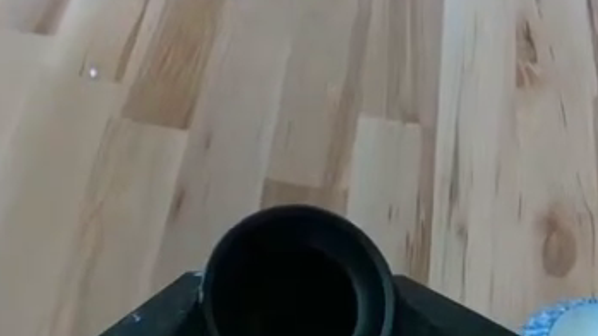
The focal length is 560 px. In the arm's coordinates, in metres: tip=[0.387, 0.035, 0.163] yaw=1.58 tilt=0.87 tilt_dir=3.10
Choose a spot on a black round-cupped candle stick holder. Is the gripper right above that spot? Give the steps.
Black round-cupped candle stick holder: pixel (297, 290)
Spot straight below the gripper: (295, 310)
Gap right in the picture ~ 0.000 m
Gap up in the picture ~ 0.004 m
Picture right, in the arm's axes = (cos(yaw), sin(yaw)) = (cos(1.58), sin(1.58)) = (-0.009, 1.000)
Picture up, in the arm's axes = (-sin(yaw), cos(yaw)) = (-1.000, -0.009)
Move = gap right * picture right + gap up * picture up = 0.000 * (-0.009, 1.000) + 0.004 * (-1.000, -0.009) = (-0.004, 0.000) m
New position = tip + move = (0.387, 0.035) + (-0.004, 0.000) = (0.383, 0.035) m
Length of the move = sqrt((-0.004)**2 + 0.000**2) = 0.004 m
Lined up (within 0.02 m)? 0.004 < 0.02, so yes
